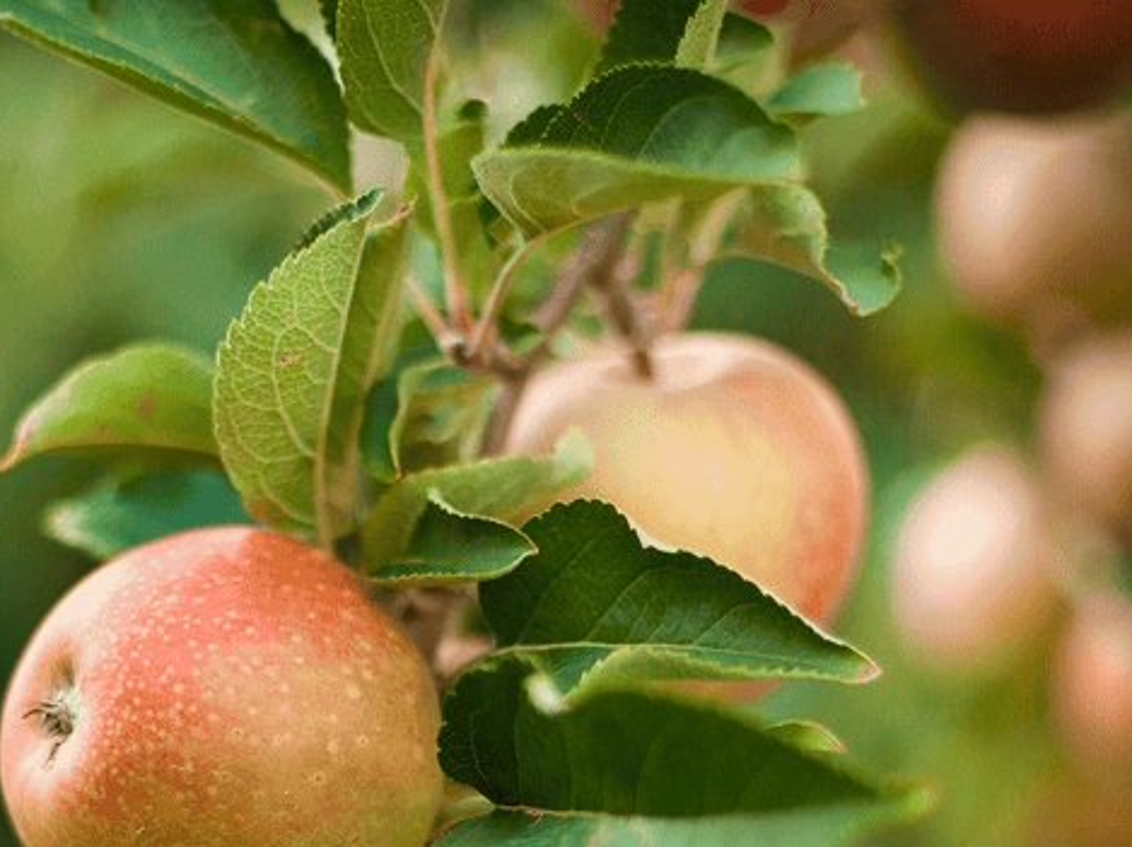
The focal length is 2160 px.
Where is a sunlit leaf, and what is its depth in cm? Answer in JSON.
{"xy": [638, 807], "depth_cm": 30.4}
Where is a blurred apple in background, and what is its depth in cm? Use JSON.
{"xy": [718, 454], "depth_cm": 41.9}
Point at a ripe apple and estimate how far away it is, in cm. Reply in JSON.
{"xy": [220, 749], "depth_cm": 34.4}
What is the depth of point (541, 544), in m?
0.35
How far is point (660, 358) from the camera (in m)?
0.46
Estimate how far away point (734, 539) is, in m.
0.42
